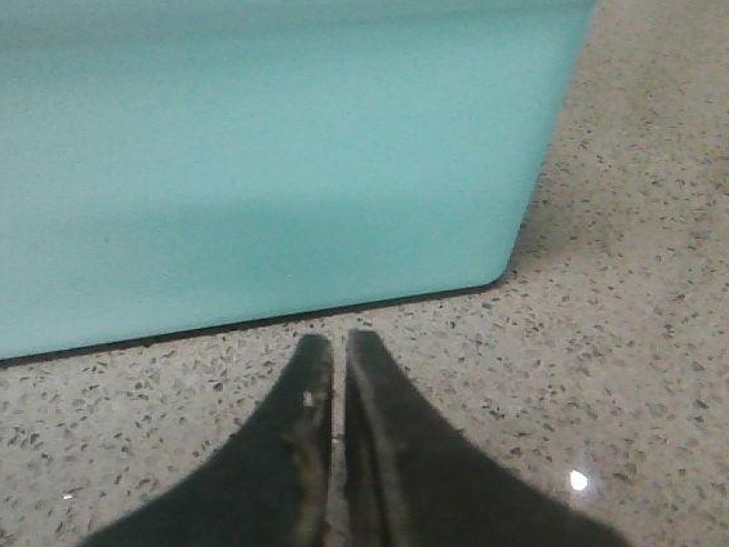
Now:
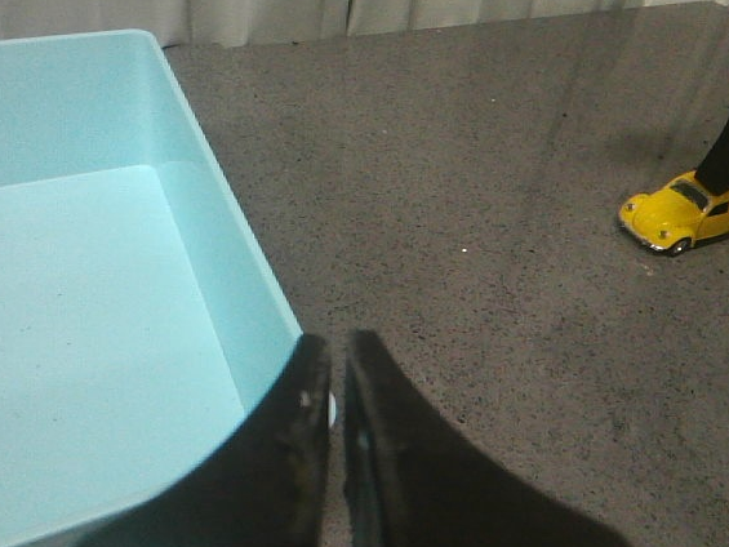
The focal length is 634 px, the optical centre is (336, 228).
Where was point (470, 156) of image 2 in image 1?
[692, 4]
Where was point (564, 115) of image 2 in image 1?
out of view
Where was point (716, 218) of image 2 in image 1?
out of view
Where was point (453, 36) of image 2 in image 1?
out of view
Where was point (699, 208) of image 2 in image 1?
out of view
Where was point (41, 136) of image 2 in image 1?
out of view
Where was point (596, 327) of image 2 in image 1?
out of view
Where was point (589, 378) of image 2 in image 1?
out of view
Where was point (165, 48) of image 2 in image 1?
out of view
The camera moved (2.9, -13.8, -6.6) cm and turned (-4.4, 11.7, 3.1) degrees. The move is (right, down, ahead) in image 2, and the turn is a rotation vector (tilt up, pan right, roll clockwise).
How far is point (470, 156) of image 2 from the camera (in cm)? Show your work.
Match in image 1: (692, 4)
Lens distortion: small
With the camera's turn undone = (692, 4) rotated by (4.4, -11.7, -3.1) degrees = (532, -45)
Shift in y = -45 - 156 = -201 px
Pixels from centre = -45 - 228 = -273 px
Depth = (focal length * move down - pixels from centre * move ahead) / shift = (634 * (-13.8) - (-273) * (-6.6)) / (-201) = (-8749.2 - 1801.8) / (-201) = -10551 / (-201) = 52.5 cm
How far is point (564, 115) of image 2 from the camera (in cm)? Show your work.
Match in image 1: out of view, so can't triangulate
Estimated depth: about 59.5 cm
